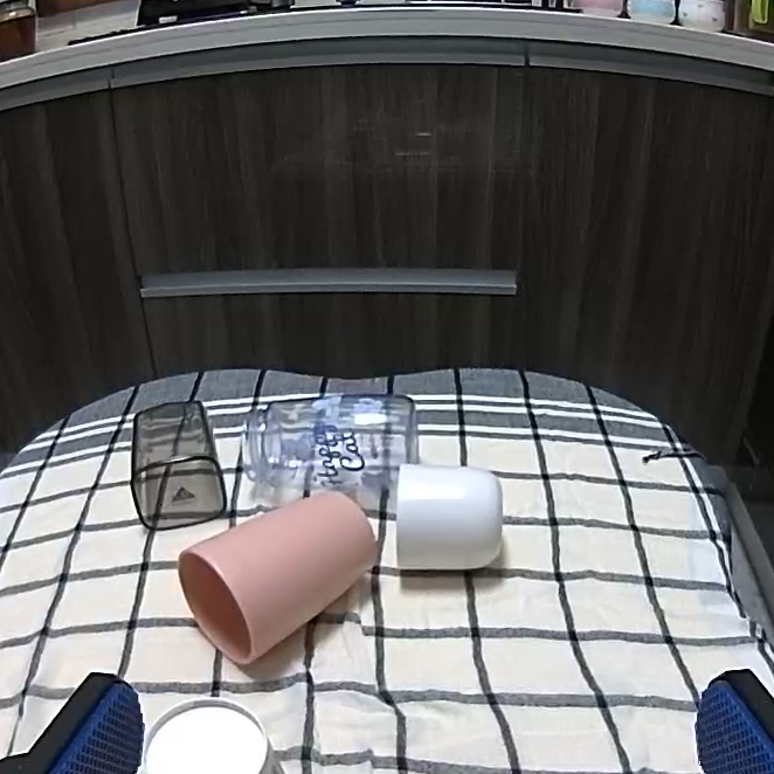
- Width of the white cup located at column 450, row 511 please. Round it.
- about 6 centimetres
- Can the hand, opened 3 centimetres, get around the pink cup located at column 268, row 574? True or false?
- false
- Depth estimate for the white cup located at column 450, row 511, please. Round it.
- about 43 centimetres
